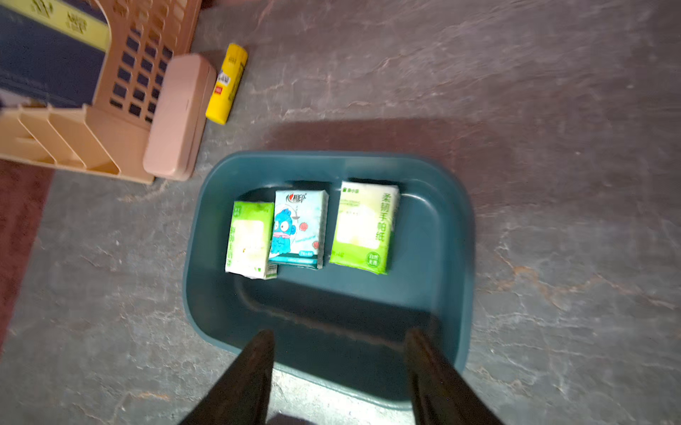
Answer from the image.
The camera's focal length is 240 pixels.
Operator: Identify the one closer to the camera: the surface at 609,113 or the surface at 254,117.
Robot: The surface at 609,113 is closer.
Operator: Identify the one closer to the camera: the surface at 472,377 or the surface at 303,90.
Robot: The surface at 472,377 is closer.
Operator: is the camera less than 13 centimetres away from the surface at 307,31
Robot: no
